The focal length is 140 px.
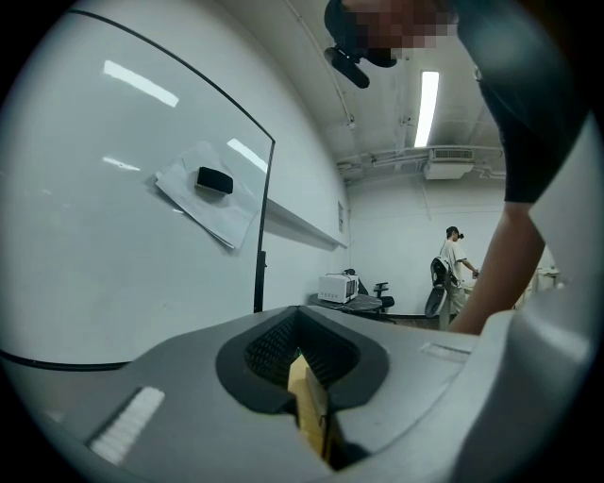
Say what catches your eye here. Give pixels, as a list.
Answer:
- person [455, 268]

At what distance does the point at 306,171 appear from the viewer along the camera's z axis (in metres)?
1.404

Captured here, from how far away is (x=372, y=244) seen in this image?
2.994 m

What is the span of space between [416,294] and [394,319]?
699 mm

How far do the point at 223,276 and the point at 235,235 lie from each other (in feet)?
0.466

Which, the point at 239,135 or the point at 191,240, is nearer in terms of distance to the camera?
the point at 191,240

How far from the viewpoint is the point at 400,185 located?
9.417ft

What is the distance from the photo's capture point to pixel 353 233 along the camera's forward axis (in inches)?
127.92

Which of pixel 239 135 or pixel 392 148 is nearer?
pixel 239 135

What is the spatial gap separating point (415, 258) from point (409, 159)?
2121mm

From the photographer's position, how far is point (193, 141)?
12.23 inches

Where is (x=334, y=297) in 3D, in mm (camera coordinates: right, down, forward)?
(341, 583, 1365)

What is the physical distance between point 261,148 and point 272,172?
1.086 ft

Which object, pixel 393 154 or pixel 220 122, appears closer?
pixel 220 122

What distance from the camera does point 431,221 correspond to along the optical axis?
2434mm

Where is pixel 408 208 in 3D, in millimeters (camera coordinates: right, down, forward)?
(2415, -712, 2722)

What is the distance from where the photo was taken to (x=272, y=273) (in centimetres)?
112.9

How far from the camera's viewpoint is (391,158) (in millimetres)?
2463
